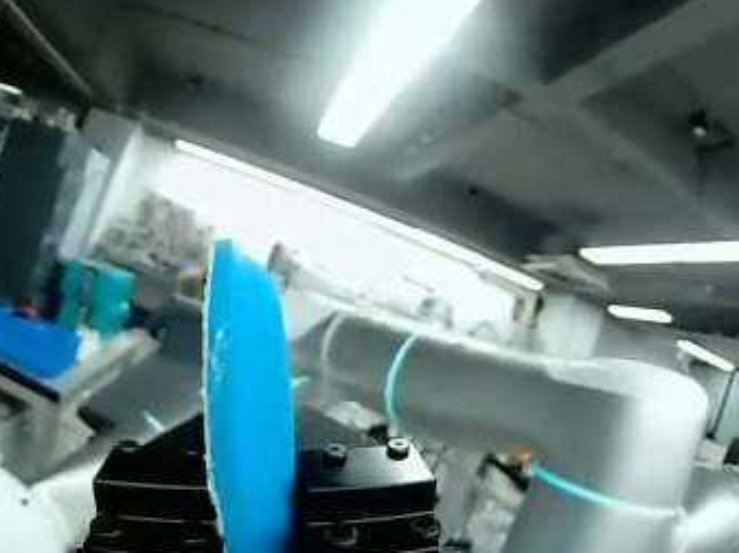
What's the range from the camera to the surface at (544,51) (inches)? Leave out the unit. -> 109.7
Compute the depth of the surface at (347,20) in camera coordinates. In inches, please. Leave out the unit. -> 128.4
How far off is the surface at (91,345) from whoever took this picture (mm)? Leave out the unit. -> 1504
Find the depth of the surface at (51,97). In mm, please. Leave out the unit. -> 4777
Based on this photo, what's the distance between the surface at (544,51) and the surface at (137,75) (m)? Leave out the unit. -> 5.405
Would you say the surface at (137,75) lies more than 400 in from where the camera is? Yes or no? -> no
